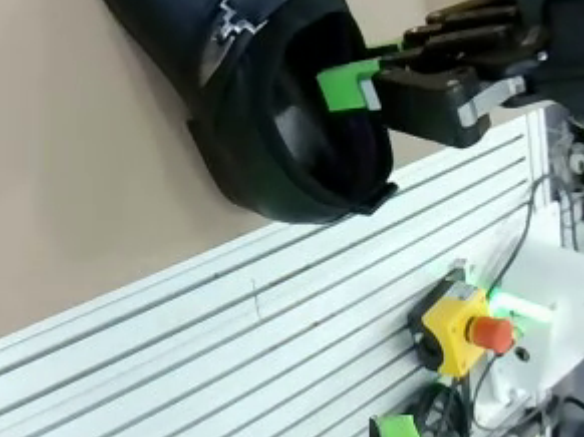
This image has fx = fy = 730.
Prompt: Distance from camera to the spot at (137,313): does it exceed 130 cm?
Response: No.

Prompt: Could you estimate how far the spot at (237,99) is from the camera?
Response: ~13.7 in.

